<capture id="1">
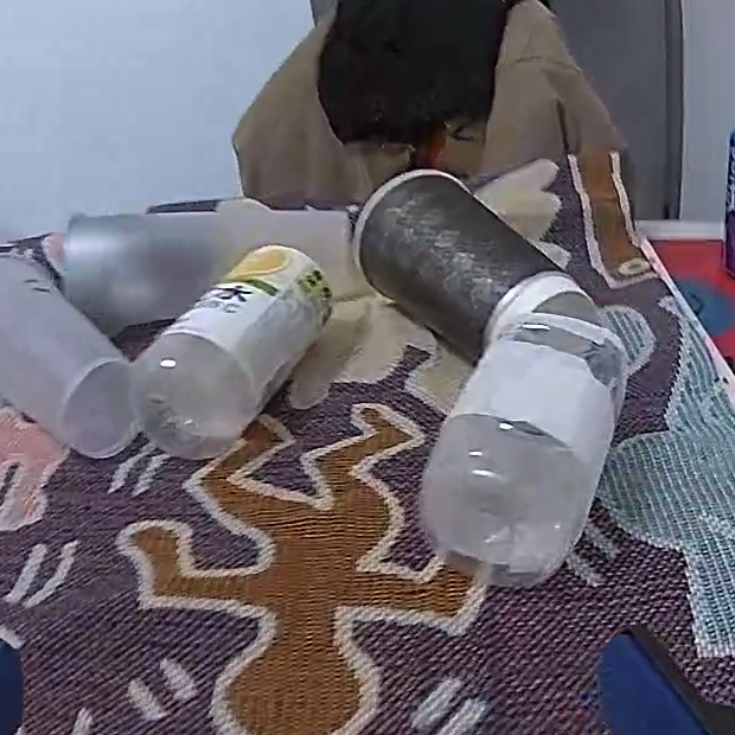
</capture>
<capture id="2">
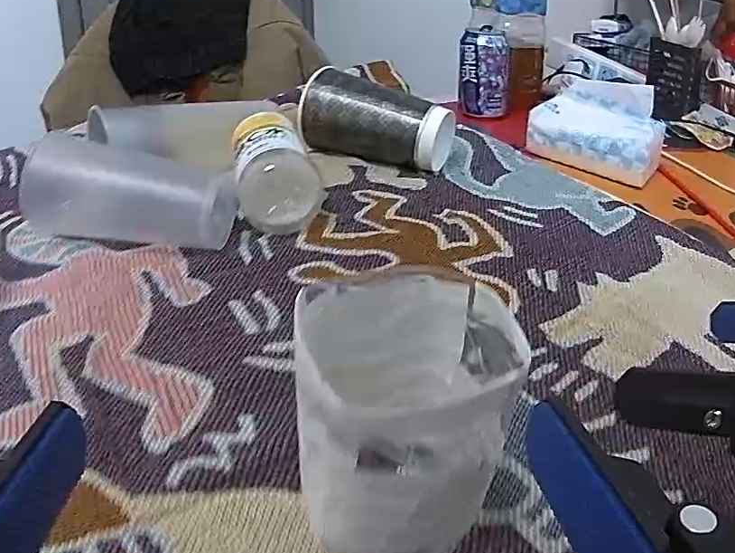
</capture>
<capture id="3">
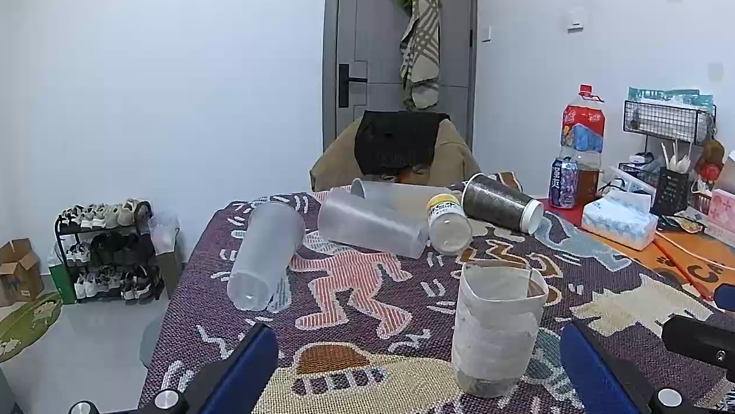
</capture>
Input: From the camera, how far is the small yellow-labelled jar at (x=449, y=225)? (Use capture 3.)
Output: 519 mm
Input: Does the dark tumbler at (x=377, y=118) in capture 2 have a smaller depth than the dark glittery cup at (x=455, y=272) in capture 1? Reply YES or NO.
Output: NO
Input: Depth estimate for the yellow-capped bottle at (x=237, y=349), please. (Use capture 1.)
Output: 345 mm
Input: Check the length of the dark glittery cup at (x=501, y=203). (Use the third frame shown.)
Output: 151 mm
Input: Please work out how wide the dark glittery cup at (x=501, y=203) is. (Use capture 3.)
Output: 76 mm
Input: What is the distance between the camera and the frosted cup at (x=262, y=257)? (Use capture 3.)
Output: 391 mm
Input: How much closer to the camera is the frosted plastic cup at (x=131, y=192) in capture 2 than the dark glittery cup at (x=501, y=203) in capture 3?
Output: 226 mm
